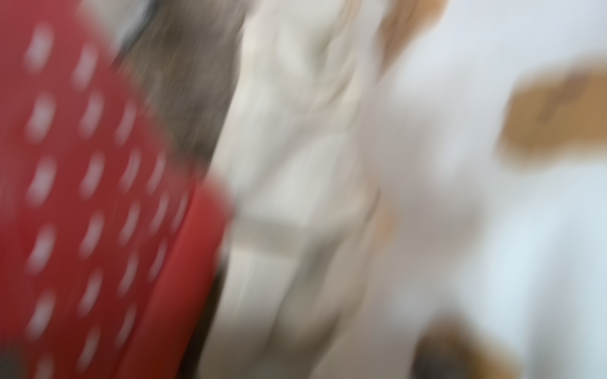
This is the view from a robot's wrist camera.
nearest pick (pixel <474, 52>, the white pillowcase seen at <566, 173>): white pillowcase seen at <566, 173>
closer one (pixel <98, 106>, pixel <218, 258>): pixel <98, 106>
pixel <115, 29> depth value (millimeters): 381
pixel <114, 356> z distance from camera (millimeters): 125
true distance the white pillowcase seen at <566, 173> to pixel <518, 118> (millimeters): 21
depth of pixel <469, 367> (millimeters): 106
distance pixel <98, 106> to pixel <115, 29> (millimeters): 343
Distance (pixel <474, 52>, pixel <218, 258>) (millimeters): 125
